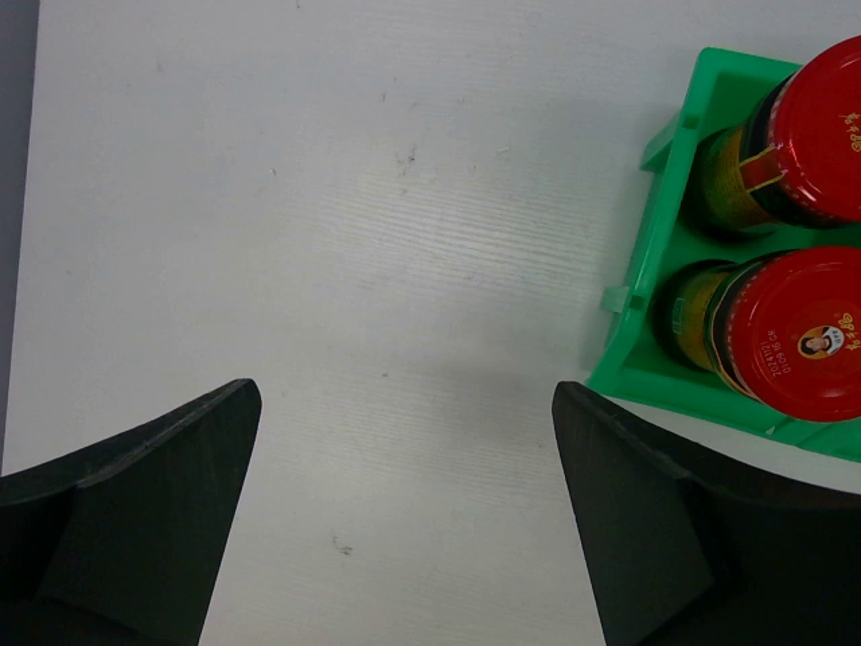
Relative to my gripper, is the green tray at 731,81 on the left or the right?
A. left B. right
B. right
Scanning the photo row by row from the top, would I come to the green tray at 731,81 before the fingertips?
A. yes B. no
A. yes
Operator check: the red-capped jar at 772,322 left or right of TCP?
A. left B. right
B. right
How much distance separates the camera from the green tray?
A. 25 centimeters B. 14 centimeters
A. 25 centimeters
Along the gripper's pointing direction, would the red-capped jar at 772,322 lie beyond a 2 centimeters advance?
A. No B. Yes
B. Yes
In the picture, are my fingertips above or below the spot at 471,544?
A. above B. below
A. above
